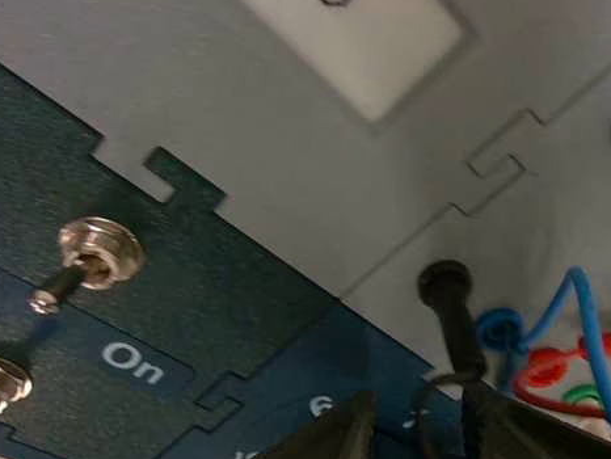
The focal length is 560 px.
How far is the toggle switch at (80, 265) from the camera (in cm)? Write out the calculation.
Real size ~ 1.4 cm
Edges: (63, 228), (91, 289)
Apparent size = sqrt((91 - 63)**2 + (289 - 228)**2) = 67 px
Distance from the camera = focal length * real size / apparent size = 560 * 1.4 / 67 = 11.7 cm
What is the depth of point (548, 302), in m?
0.150
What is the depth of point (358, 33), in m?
0.103
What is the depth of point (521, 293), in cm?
14.6
